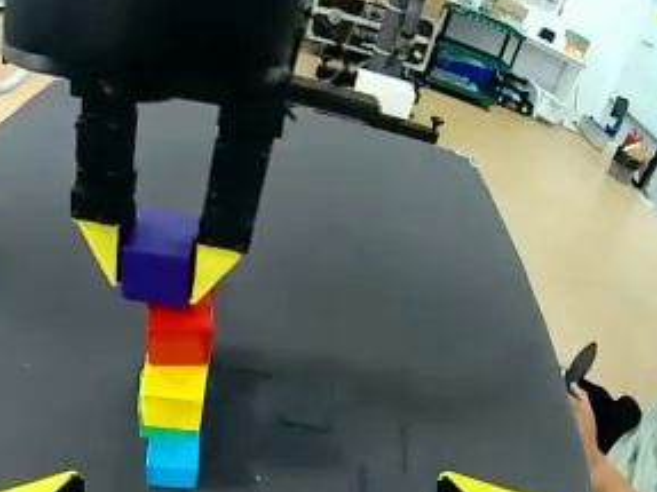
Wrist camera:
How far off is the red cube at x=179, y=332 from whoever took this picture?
0.221 meters

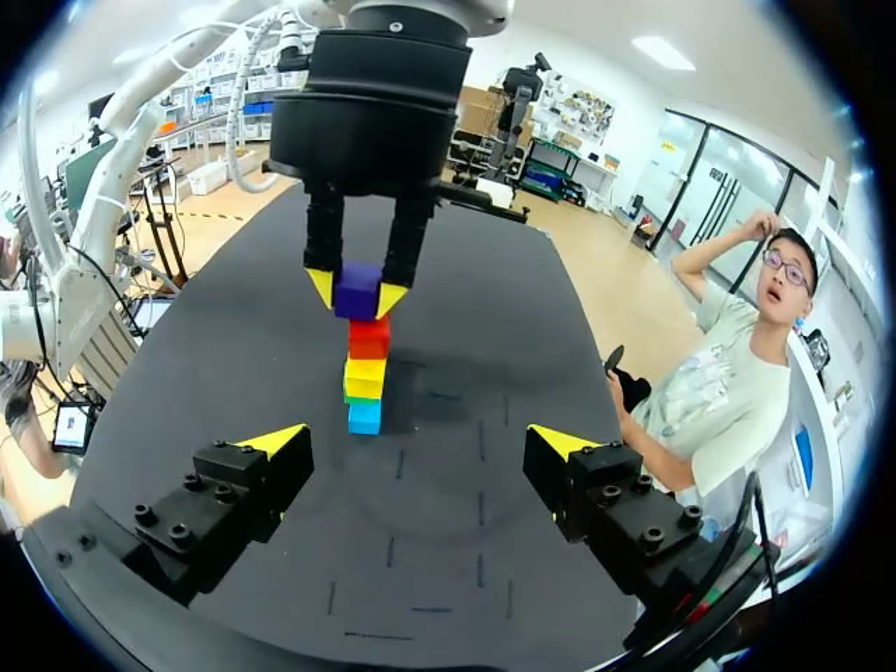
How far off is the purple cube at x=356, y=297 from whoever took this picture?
0.206 meters

